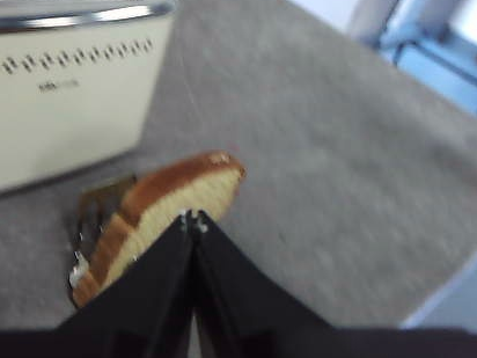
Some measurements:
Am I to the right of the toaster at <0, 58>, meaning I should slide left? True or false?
True
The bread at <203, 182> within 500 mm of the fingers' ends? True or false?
True
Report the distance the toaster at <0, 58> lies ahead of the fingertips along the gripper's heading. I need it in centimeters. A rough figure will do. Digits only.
24
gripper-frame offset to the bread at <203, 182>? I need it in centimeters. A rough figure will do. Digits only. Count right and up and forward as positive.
(1, -8, 19)
